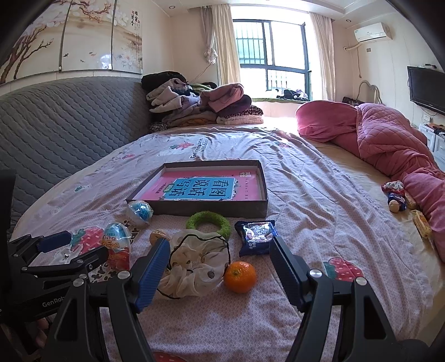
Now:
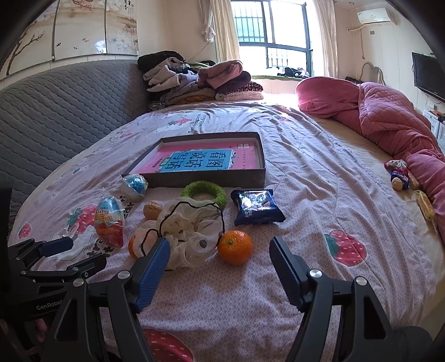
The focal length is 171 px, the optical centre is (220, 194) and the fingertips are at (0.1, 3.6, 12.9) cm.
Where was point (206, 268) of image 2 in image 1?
[213, 296]
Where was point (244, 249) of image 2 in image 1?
[249, 279]
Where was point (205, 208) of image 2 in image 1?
[211, 241]
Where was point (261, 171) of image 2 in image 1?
[263, 202]
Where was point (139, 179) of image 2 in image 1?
[144, 206]
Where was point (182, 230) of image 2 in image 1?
[189, 260]
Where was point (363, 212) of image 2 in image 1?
[360, 238]
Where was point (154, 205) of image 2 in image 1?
[160, 234]
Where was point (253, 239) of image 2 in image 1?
[256, 269]
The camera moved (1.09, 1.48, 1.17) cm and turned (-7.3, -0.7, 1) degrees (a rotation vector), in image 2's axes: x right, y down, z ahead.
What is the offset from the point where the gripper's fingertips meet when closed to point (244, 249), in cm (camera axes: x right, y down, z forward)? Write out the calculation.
Same point in image 1: (249, 279)
Lens distortion: too large to triangulate
Depth by eye ≈ 17.7 cm
Right of the camera ≈ 2.6 cm
Down from the camera ≈ 5.9 cm
Offset = (right, down, depth) − fingertips = (2.6, 5.9, 17.7) − (0.1, 3.6, 12.9) = (2.5, 2.3, 4.8) cm
Between the fingers? no
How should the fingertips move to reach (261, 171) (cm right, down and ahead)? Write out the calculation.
Same point in image 1: (263, 202)
Lens distortion: small
With the camera's turn undone = (263, 202) rotated by (7.3, 0.7, -1) degrees = (265, 179)
Parallax in y = 179 − 171 = 8 px, too small to triangulate
Depth by eye ≈ 28.6 cm
Right of the camera ≈ 7.0 cm
Down from the camera ≈ -4.1 cm
Offset = (right, down, depth) − fingertips = (7.0, -4.1, 28.6) − (0.1, 3.6, 12.9) = (6.9, -7.7, 15.7) cm
Between the fingers? no
